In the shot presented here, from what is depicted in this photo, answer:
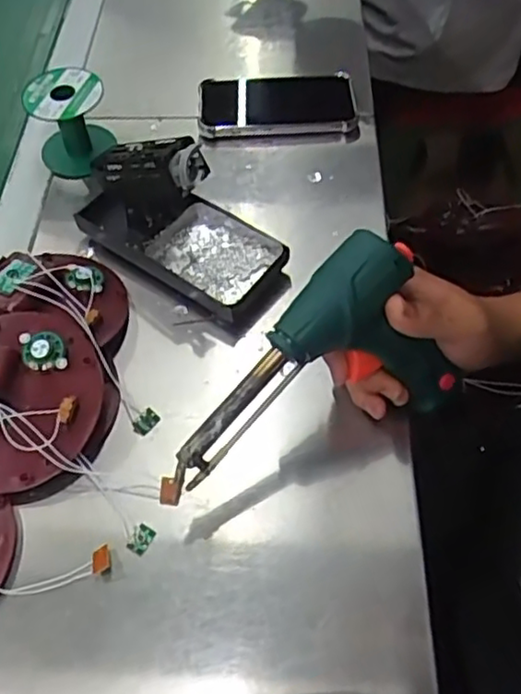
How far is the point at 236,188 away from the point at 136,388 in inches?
8.20

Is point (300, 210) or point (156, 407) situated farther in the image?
point (300, 210)

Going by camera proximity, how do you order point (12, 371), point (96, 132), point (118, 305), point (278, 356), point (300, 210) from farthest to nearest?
point (96, 132) → point (300, 210) → point (118, 305) → point (12, 371) → point (278, 356)

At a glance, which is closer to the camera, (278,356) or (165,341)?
(278,356)

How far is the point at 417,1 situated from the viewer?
90.8 cm

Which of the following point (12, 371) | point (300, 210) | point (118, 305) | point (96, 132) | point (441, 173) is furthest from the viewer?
point (441, 173)

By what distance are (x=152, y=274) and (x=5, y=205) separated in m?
0.169

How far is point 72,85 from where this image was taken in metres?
0.568

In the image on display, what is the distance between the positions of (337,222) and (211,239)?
107mm

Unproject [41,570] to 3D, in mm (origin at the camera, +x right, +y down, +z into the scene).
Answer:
(-171, 174, 523)

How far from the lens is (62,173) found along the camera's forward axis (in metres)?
0.610

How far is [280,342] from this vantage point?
14.94 inches

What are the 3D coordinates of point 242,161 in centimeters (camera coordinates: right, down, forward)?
(-1.6, -17.1, 60.6)

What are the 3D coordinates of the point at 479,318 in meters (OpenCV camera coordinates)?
(0.134, -0.017, 0.411)

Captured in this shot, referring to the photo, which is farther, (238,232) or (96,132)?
(96,132)

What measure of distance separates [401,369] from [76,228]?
0.970ft

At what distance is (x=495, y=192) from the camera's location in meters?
1.517

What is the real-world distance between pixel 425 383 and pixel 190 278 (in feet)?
0.643

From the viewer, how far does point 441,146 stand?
134.4 cm

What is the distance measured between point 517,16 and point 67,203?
2.464 feet

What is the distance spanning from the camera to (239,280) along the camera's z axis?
518 mm

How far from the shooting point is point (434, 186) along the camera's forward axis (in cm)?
139.0

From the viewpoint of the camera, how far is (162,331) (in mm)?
508
